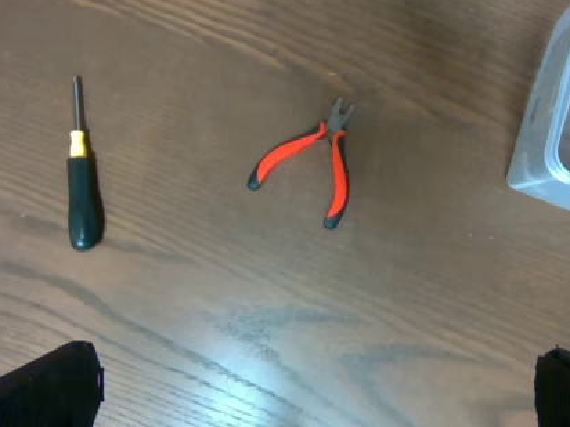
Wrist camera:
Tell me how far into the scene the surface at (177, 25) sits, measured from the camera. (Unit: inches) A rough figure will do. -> 16
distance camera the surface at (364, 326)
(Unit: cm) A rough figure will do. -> 36
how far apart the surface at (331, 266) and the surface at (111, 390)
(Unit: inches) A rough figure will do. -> 8
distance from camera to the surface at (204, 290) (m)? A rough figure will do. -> 0.37
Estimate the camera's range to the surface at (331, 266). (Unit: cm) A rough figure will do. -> 37
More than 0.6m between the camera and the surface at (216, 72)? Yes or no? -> no
